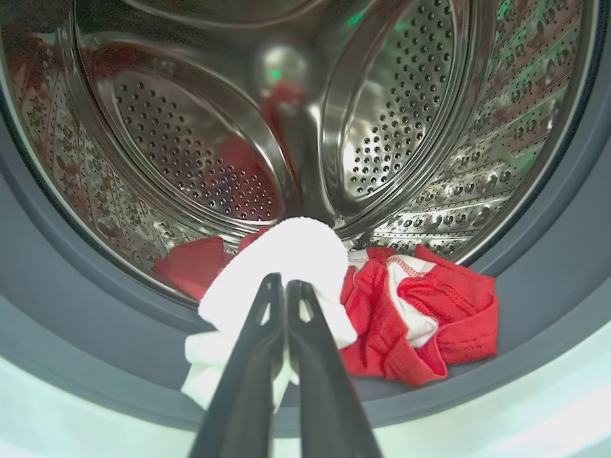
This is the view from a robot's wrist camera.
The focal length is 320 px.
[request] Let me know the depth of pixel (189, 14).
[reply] Looks like 31.5 cm.
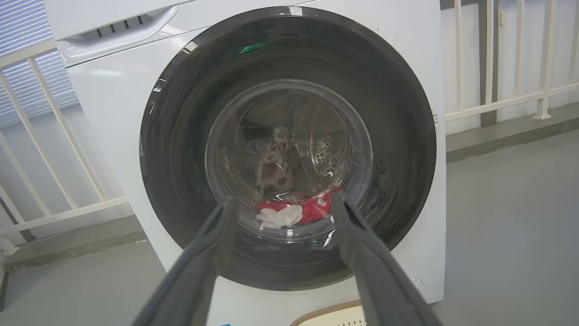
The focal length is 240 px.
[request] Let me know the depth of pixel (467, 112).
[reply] Looks like 120.0 cm.
